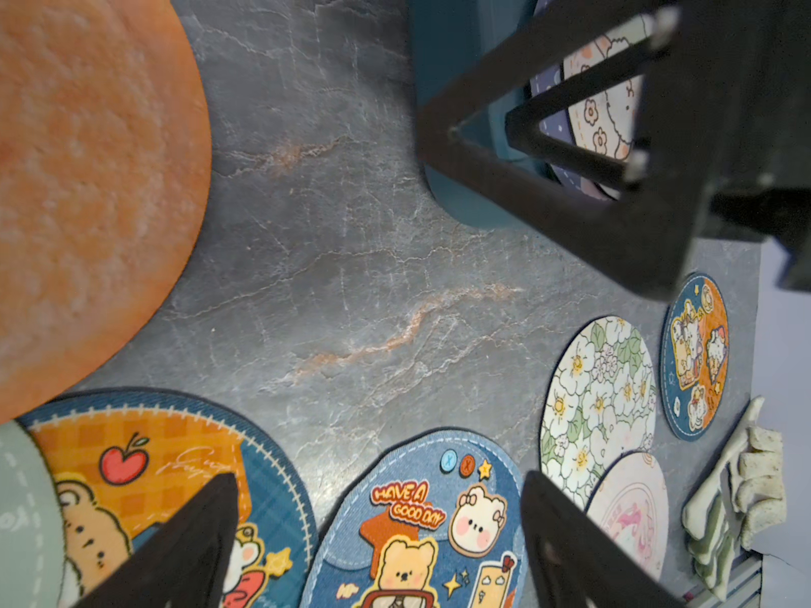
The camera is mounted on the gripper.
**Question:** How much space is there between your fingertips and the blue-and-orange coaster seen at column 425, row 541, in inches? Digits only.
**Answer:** 6.2

